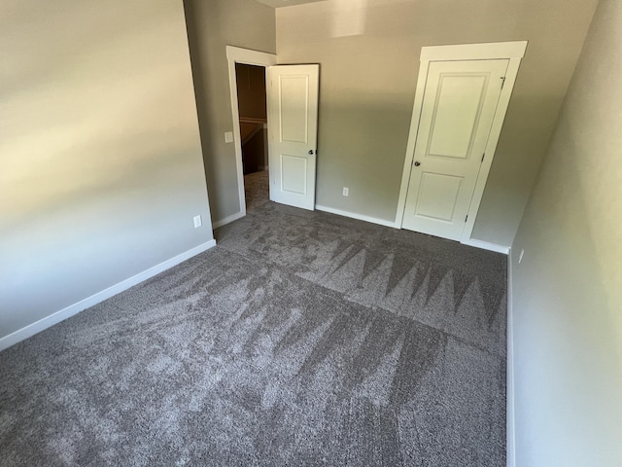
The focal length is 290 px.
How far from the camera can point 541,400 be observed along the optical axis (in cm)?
117

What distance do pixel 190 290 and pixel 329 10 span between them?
11.2 ft

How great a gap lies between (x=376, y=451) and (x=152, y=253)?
2.32 m

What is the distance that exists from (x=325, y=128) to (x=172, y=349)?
3118mm

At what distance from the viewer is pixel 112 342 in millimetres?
1953

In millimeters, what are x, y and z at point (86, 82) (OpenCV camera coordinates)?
(-1481, -995, 1927)

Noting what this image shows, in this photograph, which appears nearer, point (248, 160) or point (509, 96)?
point (509, 96)

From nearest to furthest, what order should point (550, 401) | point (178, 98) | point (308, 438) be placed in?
point (550, 401) → point (308, 438) → point (178, 98)

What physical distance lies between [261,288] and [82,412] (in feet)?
4.45

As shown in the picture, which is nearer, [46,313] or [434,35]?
[46,313]

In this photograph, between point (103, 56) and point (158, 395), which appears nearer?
point (158, 395)

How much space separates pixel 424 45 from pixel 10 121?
342 cm

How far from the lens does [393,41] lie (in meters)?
3.14

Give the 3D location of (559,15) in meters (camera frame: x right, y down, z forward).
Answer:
(2.05, -1.80, 2.42)

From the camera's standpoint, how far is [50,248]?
199cm

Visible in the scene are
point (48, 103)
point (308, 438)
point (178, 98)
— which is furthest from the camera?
point (178, 98)

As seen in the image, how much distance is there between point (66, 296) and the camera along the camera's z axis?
2.15 m

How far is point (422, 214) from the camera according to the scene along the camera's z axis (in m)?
3.61

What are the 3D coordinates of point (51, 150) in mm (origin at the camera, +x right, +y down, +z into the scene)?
(-1653, -528, 1861)

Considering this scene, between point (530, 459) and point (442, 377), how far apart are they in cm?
64

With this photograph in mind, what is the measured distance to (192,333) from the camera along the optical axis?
2.04m

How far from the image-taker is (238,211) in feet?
13.1

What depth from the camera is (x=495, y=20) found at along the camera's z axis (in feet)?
8.68
